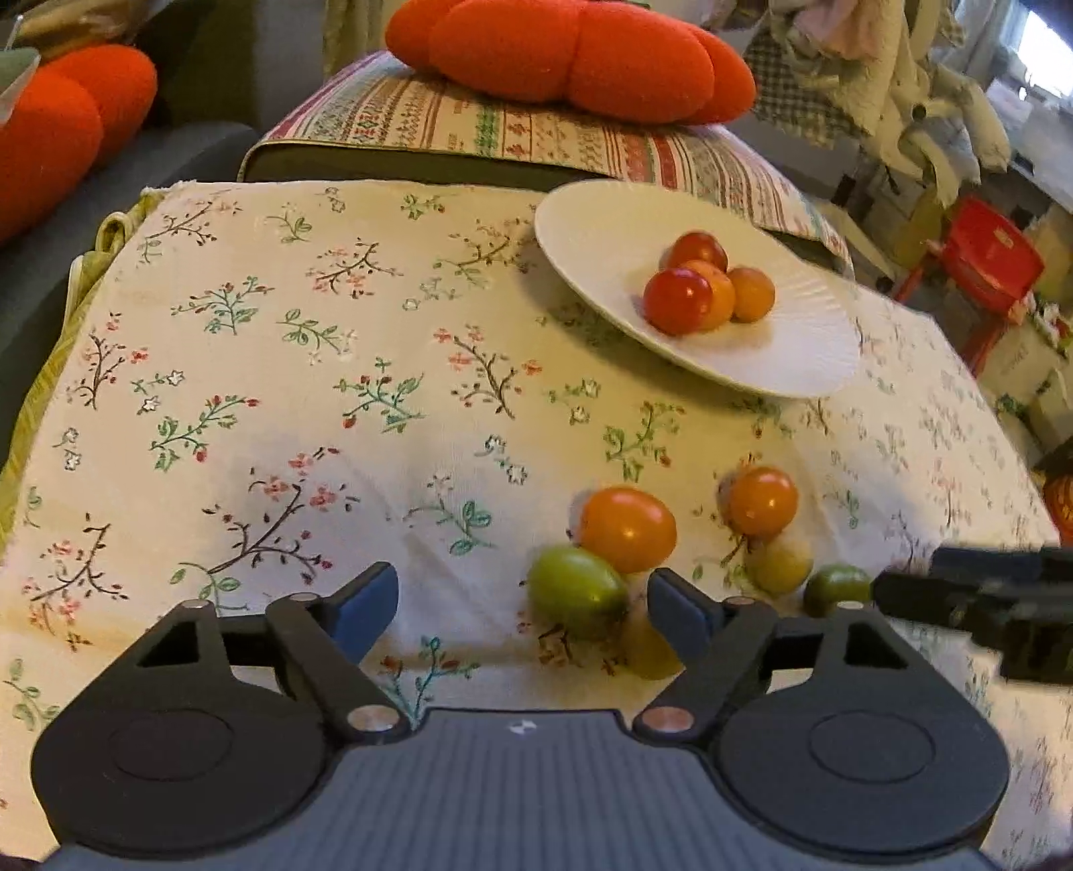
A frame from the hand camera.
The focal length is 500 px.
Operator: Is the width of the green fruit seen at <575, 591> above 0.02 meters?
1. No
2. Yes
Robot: 2
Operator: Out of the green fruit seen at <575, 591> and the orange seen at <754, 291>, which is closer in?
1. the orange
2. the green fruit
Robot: 2
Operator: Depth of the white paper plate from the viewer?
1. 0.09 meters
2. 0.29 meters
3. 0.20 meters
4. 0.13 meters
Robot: 2
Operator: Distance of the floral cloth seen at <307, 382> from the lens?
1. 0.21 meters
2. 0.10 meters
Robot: 1
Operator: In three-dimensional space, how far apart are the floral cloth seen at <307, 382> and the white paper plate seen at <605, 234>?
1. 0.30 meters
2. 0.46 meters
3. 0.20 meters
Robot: 3
